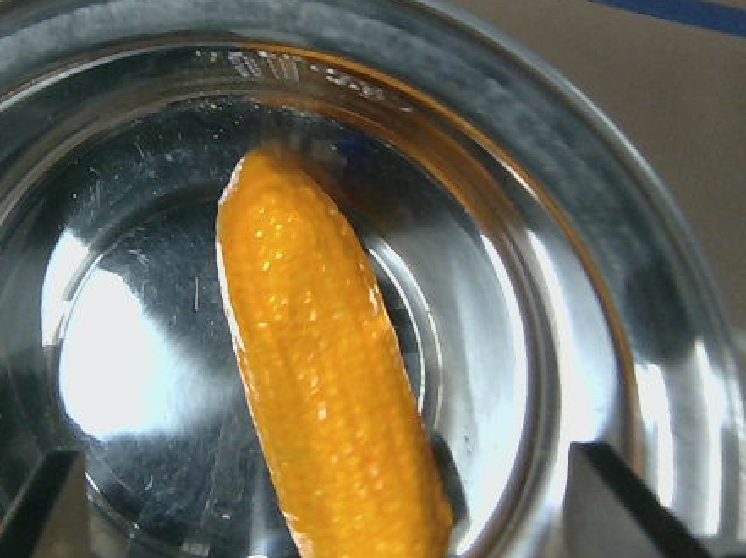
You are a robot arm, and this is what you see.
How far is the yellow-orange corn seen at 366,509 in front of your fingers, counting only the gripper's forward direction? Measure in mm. Ignoring sideways offset, the yellow-orange corn seen at 366,509 is ahead of the fingertips along the tool axis by 69 mm.
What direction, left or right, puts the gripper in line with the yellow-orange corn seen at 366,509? From the hand's current position, the yellow-orange corn seen at 366,509 is to the right.
